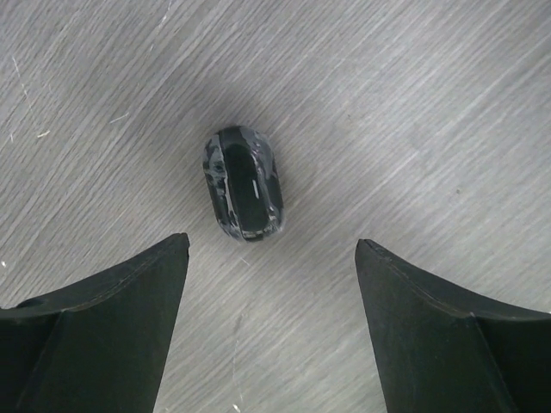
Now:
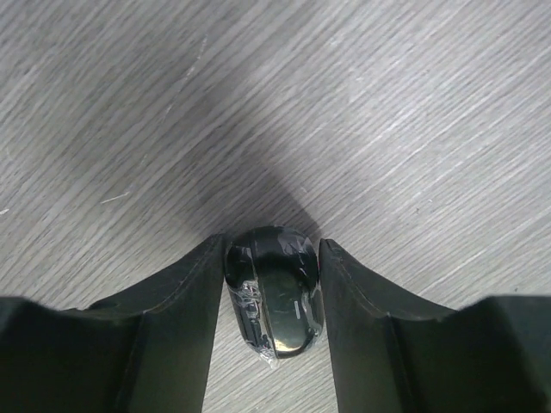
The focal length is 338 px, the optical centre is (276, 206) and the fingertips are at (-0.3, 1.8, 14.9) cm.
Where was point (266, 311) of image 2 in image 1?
[231, 188]
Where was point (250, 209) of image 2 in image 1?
[216, 122]
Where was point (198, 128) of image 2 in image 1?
[172, 60]
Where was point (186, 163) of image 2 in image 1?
[166, 88]
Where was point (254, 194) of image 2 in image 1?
[217, 109]
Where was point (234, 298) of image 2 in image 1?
[208, 179]
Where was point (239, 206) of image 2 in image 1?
[207, 120]
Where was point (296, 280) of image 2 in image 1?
[254, 161]
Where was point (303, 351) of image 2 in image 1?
[266, 235]
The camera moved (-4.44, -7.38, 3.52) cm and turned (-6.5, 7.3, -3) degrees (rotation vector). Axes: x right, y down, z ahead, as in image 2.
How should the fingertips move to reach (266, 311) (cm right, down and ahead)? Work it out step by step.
Match in image 1: (231, 188)
Lens distortion: small
Corrected for the turn = (231, 188) rotated by (6.5, -7.3, 3) degrees = (187, 145)
Shift in y = 145 - 311 = -166 px
Pixels from centre = 145 - 206 = -61 px
Depth = (focal length * move down - pixels from centre * move ahead) / shift = (338 * (-7.38) - (-61) * 3.52) / (-166) = (-2494.44 - (-214.72)) / (-166) = -2279.72 / (-166) = 13.7 cm
Right of the camera = (x - centre x) * depth / focal length = (266 - 276) * 13.7 / 338 = -0.4 cm
Down from the camera = (y - centre y) * depth / focal length = (311 - 206) * 13.7 / 338 = 4.3 cm
From the fingertips = (right, down, depth) - fingertips = (-0.4, 4.3, 13.7) - (-0.3, 1.8, 14.9) = (-0.1, 2.5, -1.2) cm
Is that point where the fingertips would close? maybe
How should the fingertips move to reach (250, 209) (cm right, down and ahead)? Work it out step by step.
Match in image 1: (216, 122)
Lens distortion: small
Corrected for the turn = (216, 122) rotated by (6.5, -7.3, 3) degrees = (173, 72)
Shift in y = 72 - 209 = -137 px
Pixels from centre = 72 - 206 = -134 px
Depth = (focal length * move down - pixels from centre * move ahead) / shift = (338 * (-7.38) - (-134) * 3.52) / (-137) = (-2494.44 - (-471.68)) / (-137) = -2022.76 / (-137) = 14.8 cm
Right of the camera = (x - centre x) * depth / focal length = (250 - 276) * 14.8 / 338 = -1.1 cm
Down from the camera = (y - centre y) * depth / focal length = (209 - 206) * 14.8 / 338 = 0.1 cm
From the fingertips = (right, down, depth) - fingertips = (-1.1, 0.1, 14.8) - (-0.3, 1.8, 14.9) = (-0.8, -1.7, -0.1) cm
Is that point where the fingertips would close? maybe
